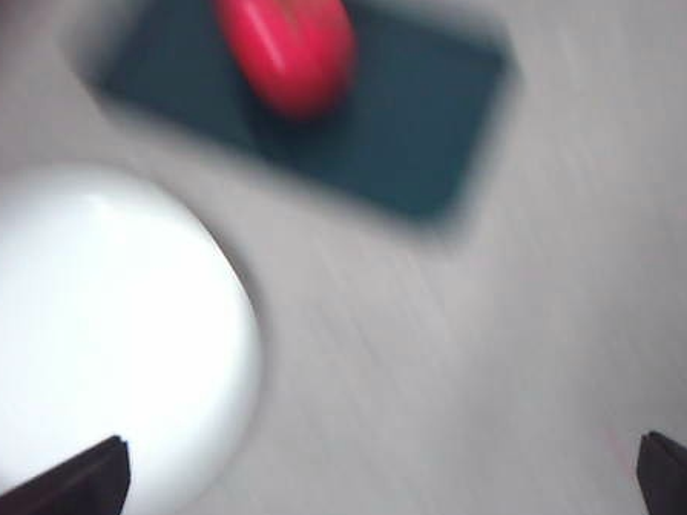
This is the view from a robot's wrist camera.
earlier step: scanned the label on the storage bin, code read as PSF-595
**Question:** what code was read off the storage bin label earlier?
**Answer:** it was PSF-595

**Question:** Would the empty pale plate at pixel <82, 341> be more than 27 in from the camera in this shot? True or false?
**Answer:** False.

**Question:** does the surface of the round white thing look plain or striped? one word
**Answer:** plain

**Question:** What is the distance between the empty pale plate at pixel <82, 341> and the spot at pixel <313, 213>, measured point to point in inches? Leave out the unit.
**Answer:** 6.2

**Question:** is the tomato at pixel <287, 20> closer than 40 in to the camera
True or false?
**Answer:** True.

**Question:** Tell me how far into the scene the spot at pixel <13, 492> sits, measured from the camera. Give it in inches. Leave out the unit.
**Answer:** 4.0

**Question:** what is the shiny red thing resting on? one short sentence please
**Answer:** the shiny red thing is resting on a dark rectangular object.

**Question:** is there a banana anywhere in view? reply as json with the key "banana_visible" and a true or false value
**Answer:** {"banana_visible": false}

